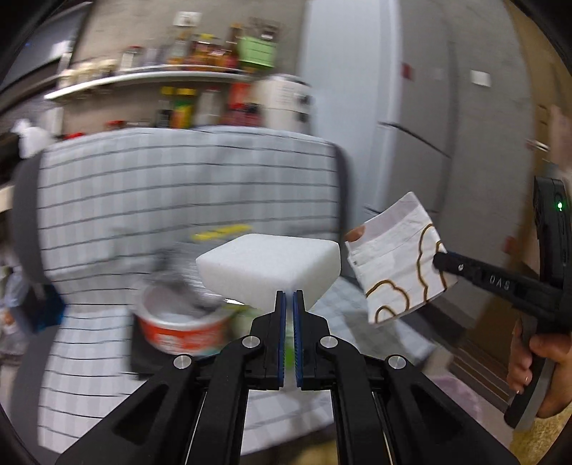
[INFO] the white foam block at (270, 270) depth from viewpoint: 14.0 centimetres
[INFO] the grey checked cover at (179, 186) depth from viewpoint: 34.9 centimetres
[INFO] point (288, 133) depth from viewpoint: 48.1 centimetres
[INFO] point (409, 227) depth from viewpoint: 22.6 centimetres
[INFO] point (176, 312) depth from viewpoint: 29.2 centimetres
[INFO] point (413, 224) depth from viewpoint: 22.3 centimetres
